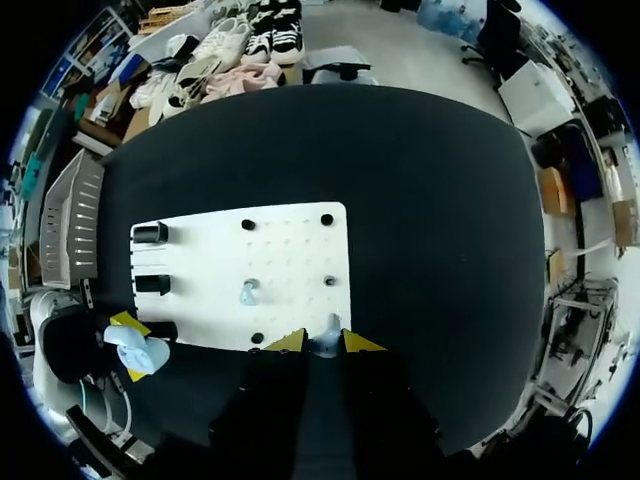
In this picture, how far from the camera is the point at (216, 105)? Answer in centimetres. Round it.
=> About 22 centimetres
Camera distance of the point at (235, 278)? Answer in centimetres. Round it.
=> About 21 centimetres
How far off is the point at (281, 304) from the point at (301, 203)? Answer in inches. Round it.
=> About 4 inches
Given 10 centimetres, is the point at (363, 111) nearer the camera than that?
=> No
